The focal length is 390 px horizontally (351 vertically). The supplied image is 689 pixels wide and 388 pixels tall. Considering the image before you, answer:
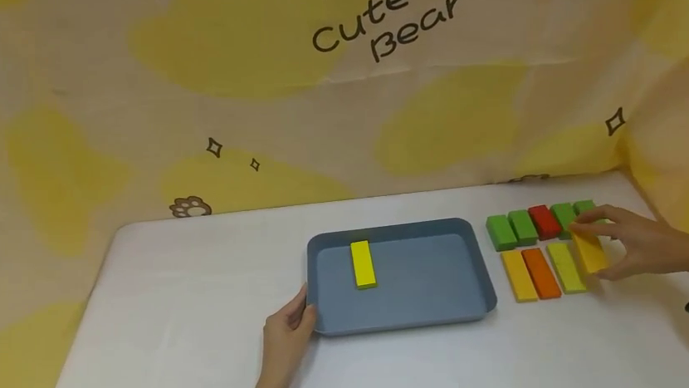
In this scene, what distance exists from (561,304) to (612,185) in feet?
0.890

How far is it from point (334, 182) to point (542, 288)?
0.390 metres

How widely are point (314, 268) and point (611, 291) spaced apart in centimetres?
45.4

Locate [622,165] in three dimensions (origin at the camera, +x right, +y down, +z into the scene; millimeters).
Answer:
(472, -53, 655)

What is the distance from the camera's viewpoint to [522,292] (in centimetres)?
56.8

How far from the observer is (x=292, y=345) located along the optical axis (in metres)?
0.507

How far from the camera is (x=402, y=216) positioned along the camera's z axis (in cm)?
69.8

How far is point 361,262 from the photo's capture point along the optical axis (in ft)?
2.080

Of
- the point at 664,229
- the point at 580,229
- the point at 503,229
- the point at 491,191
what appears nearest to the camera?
the point at 664,229

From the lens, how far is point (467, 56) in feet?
1.763

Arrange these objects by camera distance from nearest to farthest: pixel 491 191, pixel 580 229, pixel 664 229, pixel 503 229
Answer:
1. pixel 664 229
2. pixel 580 229
3. pixel 503 229
4. pixel 491 191

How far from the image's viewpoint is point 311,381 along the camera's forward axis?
520 mm

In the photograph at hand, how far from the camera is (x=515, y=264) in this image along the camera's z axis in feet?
1.959

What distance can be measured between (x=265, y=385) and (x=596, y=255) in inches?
18.87

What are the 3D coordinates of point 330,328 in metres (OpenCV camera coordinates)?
(-0.021, 0.222, 0.567)

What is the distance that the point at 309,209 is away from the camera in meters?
0.768

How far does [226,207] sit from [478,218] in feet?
1.512

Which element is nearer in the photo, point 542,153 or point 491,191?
point 542,153

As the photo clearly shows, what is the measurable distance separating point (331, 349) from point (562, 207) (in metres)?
0.453

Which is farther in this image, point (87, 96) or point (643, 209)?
point (643, 209)

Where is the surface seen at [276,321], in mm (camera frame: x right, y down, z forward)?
(-95, 195, 531)

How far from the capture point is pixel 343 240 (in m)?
0.666

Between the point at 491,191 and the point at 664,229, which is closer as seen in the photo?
the point at 664,229
